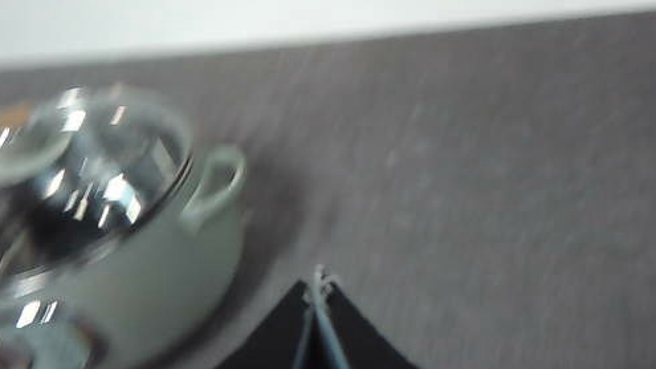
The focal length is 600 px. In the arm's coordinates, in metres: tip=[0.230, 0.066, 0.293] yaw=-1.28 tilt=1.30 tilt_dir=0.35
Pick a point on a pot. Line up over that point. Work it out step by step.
Pot: at (85, 259)
Spot straight below the gripper: below the image
Gap right in the image ≈ -0.180 m
Gap up in the image ≈ 0.182 m
Image right, in the arm's axes = (cos(yaw), sin(yaw)) = (cos(-1.28), sin(-1.28)) = (0.287, -0.958)
Image up, in the arm's axes = (-sin(yaw), cos(yaw)) = (0.958, 0.287)
Move = gap right × image right + gap up × image up = -0.180 × (0.287, -0.958) + 0.182 × (0.958, 0.287) = (0.123, 0.225) m
New position = tip + move = (0.230, 0.066) + (0.123, 0.225) = (0.353, 0.291) m
Distance to move = √(0.123² + 0.225²) = 0.256 m
Already lined up (within 0.02 m)? 0.256 ≥ 0.02, so no
